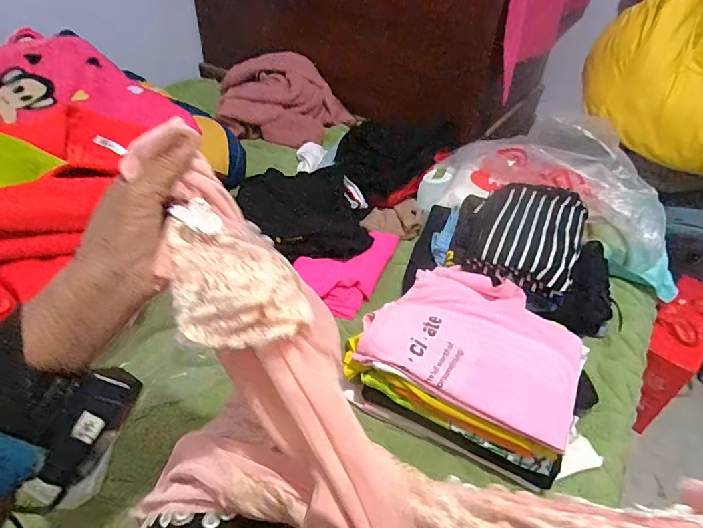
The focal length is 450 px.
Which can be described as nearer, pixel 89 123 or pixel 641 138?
pixel 89 123

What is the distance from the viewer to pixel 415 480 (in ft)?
1.03

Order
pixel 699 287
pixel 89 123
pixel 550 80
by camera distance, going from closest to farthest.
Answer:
pixel 89 123 → pixel 699 287 → pixel 550 80

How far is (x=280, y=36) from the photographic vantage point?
4.244 ft

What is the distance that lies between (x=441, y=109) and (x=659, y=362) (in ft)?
2.56

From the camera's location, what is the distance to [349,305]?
80.1 centimetres

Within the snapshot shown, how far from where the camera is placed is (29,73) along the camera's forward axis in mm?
913

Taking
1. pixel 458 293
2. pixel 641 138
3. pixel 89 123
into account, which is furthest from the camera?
pixel 641 138

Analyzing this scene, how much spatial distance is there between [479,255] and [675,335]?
0.67m

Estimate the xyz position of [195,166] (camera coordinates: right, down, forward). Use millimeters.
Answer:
(-112, -70, 324)

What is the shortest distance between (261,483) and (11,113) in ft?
2.96

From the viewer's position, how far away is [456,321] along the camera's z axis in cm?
65.6

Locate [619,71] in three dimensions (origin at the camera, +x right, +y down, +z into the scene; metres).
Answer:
(0.599, -0.430, 1.014)

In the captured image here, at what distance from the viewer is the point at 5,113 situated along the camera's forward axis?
2.822ft

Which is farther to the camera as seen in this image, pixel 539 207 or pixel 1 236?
pixel 539 207

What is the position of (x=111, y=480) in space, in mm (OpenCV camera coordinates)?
(-299, 269, 556)

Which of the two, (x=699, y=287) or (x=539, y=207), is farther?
(x=699, y=287)

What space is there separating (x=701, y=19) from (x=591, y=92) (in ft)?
1.20

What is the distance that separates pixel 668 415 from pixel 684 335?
41.8 cm

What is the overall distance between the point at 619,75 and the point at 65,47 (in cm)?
121.2

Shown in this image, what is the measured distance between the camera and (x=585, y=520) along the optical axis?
10.44 inches

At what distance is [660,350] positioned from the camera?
103.7 cm

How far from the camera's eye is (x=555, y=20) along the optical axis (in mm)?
1217
